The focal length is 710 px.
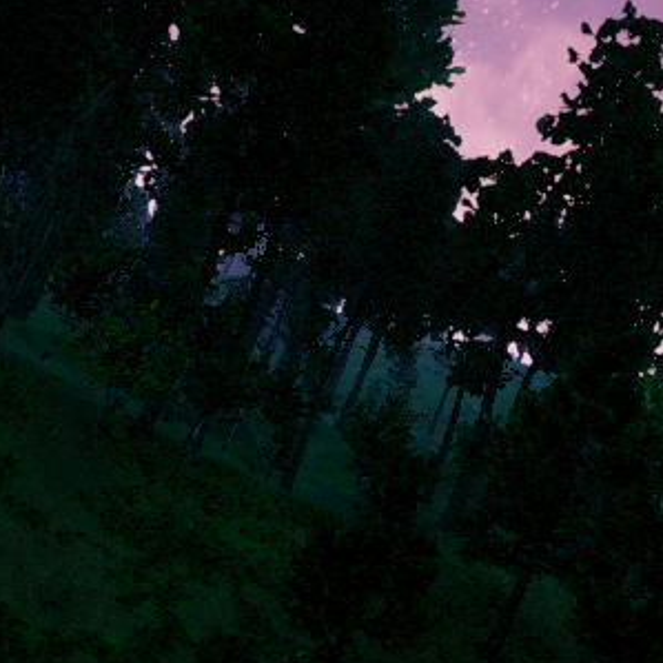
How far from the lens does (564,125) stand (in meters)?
48.3

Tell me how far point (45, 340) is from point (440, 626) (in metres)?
34.6

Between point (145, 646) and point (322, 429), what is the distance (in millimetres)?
48429

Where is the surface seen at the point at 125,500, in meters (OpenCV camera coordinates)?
(-7.07, 5.67, 24.07)

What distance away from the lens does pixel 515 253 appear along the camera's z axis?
53184 mm

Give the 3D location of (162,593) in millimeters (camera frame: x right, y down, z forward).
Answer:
(-4371, 6643, 18371)

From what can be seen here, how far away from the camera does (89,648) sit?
567 inches

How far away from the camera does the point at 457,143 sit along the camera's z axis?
6776 centimetres

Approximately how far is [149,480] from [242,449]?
28.6 meters

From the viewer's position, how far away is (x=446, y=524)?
45.5m

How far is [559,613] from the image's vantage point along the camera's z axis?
37692 mm

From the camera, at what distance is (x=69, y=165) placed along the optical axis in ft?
104

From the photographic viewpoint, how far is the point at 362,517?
14.9 m

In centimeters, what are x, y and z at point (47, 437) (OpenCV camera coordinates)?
(-997, 368, 2437)

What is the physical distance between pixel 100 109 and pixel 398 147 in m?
38.4

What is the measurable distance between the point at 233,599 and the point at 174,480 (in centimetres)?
769

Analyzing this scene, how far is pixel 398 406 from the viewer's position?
44.7m
